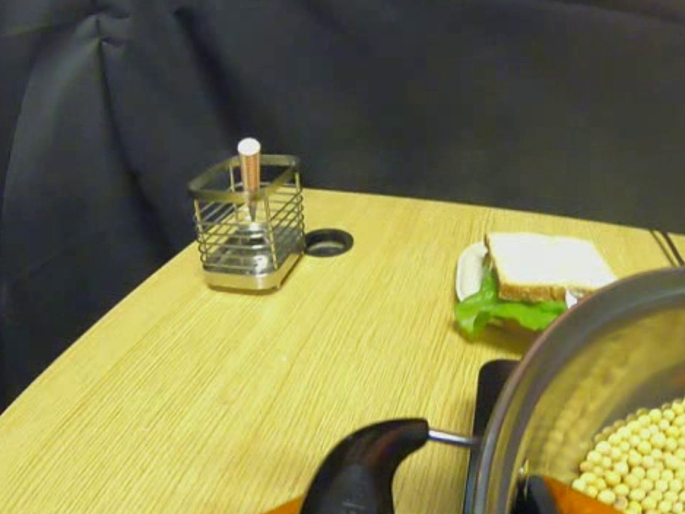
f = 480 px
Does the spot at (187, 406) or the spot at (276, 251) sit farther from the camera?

spot at (276, 251)

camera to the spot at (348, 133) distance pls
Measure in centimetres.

65.6

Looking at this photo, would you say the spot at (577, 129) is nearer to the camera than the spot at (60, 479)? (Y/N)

N

